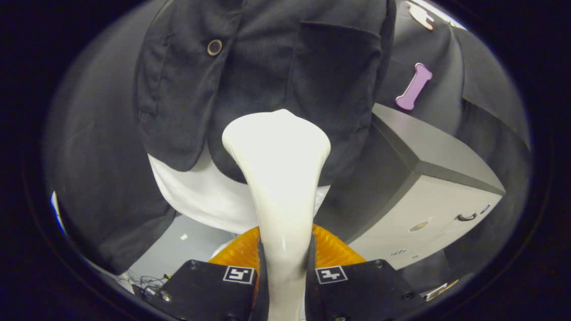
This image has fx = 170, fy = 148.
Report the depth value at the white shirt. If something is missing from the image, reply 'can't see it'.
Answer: Around 10.0 inches.
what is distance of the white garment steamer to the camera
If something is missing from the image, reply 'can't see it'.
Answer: I'd say 4.7 inches.
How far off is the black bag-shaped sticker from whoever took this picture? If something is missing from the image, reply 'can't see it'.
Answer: can't see it
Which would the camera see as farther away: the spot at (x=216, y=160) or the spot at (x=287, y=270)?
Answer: The spot at (x=216, y=160) lies farther out.
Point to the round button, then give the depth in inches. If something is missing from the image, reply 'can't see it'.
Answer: (x=215, y=47), 5.1 inches
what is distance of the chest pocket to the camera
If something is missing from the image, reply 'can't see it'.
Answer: 5.4 inches, roughly.
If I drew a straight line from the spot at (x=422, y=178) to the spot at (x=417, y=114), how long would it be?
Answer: Roughly 30.0 inches.
